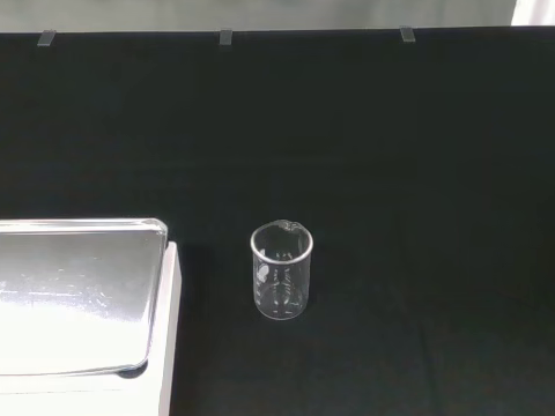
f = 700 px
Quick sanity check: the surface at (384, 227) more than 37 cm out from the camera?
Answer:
Yes
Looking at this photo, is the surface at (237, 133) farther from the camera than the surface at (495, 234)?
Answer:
Yes
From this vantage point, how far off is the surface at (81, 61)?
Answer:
97.2 cm
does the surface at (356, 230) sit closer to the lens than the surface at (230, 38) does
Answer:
Yes
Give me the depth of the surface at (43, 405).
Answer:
51.2 cm
